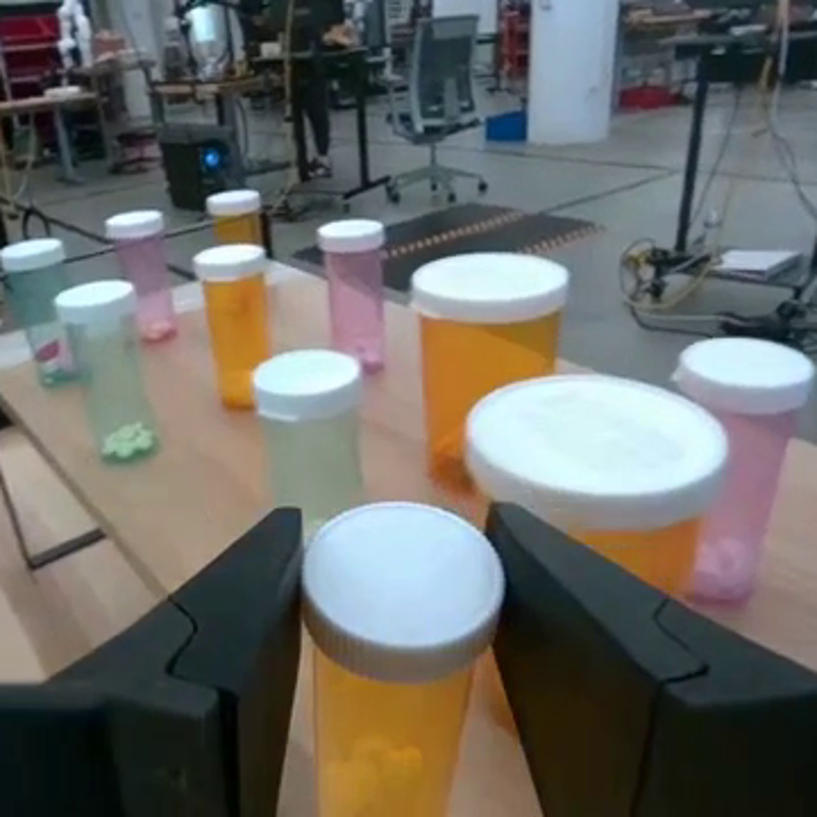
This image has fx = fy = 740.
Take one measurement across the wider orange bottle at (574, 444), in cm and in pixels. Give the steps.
Real span ≈ 4.6 cm
Endpoints: (484, 399), (707, 511)
Apparent span = √((707 - 484)² + (511 - 399)²) = 250 px
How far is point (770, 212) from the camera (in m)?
3.462
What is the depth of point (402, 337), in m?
0.354
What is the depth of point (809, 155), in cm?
366.7
